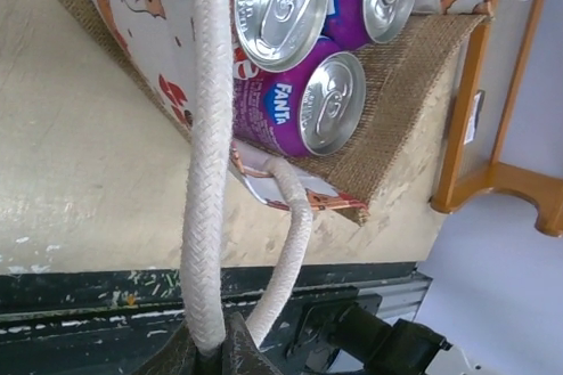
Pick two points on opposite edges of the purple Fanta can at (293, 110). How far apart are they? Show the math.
Real size ≈ 7.3 cm
Opposite edges: (240, 137), (364, 76)
Apparent size = √((364 - 240)² + (137 - 76)²) = 138 px
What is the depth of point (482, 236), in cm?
75.2
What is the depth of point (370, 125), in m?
0.241
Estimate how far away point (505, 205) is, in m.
0.727
